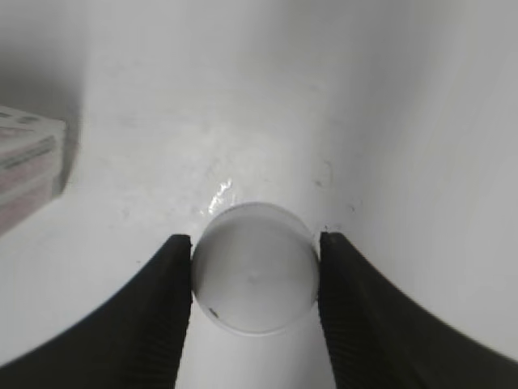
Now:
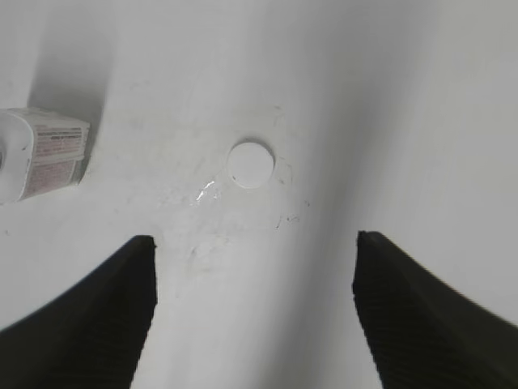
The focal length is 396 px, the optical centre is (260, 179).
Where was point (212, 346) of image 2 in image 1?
[240, 366]
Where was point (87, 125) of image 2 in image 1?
[61, 126]
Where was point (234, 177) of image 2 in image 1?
[256, 181]
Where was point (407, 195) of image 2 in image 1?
[479, 193]
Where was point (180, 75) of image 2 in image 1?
[175, 51]
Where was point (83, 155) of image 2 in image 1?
[62, 165]
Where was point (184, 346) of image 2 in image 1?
[209, 367]
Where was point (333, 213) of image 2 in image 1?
[382, 218]
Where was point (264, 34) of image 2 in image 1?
out of view
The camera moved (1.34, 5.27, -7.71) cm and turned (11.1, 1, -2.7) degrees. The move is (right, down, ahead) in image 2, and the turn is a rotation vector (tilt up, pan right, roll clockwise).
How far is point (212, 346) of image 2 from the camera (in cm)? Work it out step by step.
Match in image 1: (240, 366)
Lens distortion: small
Without the rotation = (240, 366) rotated by (-11.1, -1, 2.7) degrees = (218, 469)
Parallax in y = 469 − 346 = 123 px
Pixels from centre = 469 − 179 = 290 px
Depth = (focal length × move down − pixels from centre × move ahead) ÷ parallax = (396 × 5.27 − 290 × (-7.71)) ÷ 123 = (2086.92 − (-2235.9)) ÷ 123 = 4322.82 ÷ 123 = 35.1 cm
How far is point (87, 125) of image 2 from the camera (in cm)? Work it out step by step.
Match in image 1: (61, 126)
Lens distortion: small
Without the rotation = (61, 126) rotated by (-11.1, -1, 2.7) degrees = (55, 193)
Parallax in y = 193 − 125 = 68 px
Pixels from centre = 193 − 179 = 14 px
Depth = (focal length × move down − pixels from centre × move ahead) ÷ parallax = (396 × 5.27 − 14 × (-7.71)) ÷ 68 = (2086.92 − (-107.94)) ÷ 68 = 2194.86 ÷ 68 = 32.3 cm
